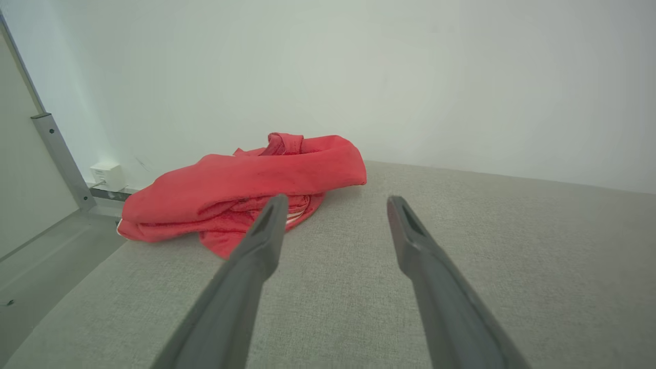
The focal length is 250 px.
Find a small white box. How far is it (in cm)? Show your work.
Location: (107, 173)
Endpoints: (103, 161), (113, 191)
Apparent size = √((113 - 103)² + (191 - 161)²) = 32 px
Physical size ≈ 10.8 cm
Distance from the camera = focal length · physical size / apparent size = 250 · 10.8 / 32 = 84.4 cm
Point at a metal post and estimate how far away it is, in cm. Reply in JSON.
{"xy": [61, 158], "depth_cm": 69.0}
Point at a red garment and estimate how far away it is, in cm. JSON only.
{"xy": [246, 179], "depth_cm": 26.6}
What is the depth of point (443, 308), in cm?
6.3
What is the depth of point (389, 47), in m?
0.550
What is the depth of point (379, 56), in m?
0.561
